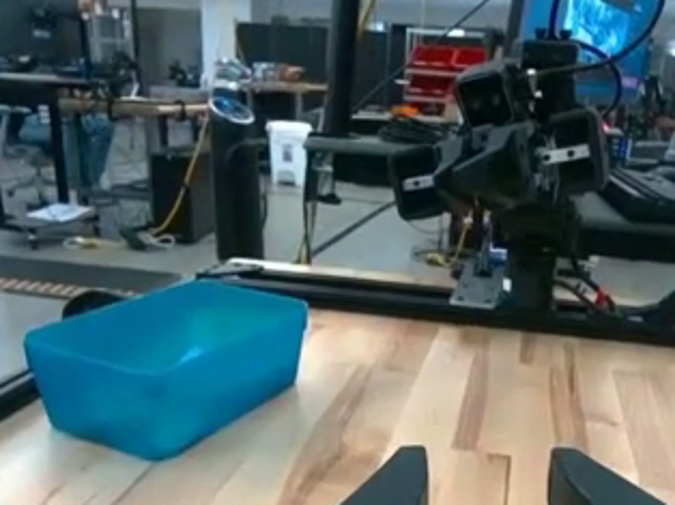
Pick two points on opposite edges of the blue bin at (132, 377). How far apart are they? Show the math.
Actual size ≈ 19.3 cm
Edges: (46, 410), (303, 331)
Size in pixels = √((303 - 46)² + (410 - 331)²) = 269 px
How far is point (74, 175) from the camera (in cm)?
457.4
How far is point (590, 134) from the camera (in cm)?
53.5
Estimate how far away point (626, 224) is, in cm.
106.6
